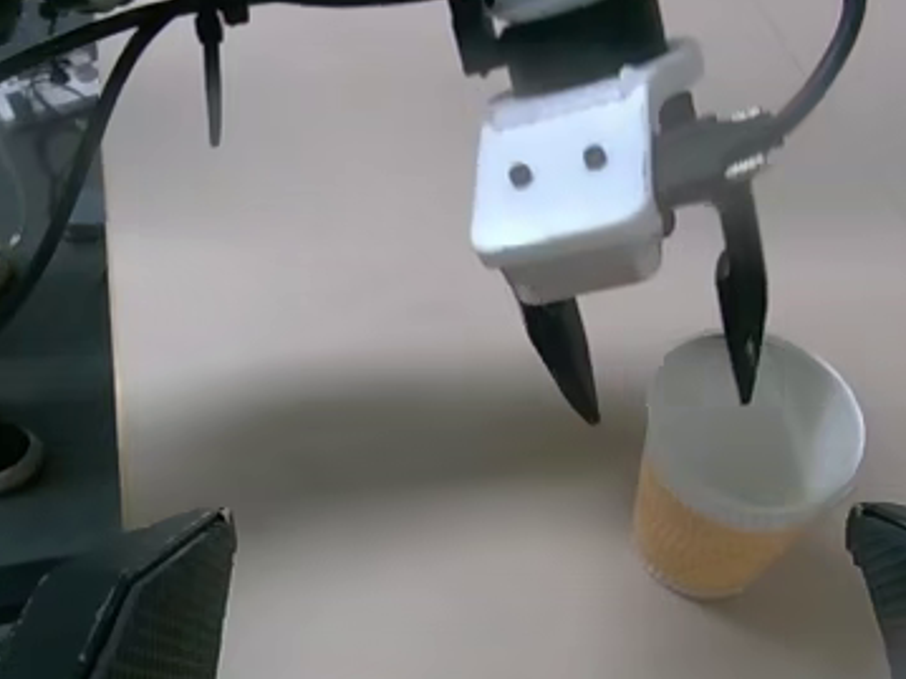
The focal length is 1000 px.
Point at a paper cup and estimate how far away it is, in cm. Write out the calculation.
Location: (791, 445)
Opposite edges: (644, 457), (852, 481)
Apparent size = √((852 - 644)² + (481 - 457)²) = 209 px
Actual size ≈ 6.5 cm
Depth = focal length × actual size / apparent size = 1000 × 6.5 / 209 = 31.1 cm
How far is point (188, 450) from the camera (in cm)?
40.0
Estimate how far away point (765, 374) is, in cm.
34.2
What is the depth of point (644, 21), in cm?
26.0
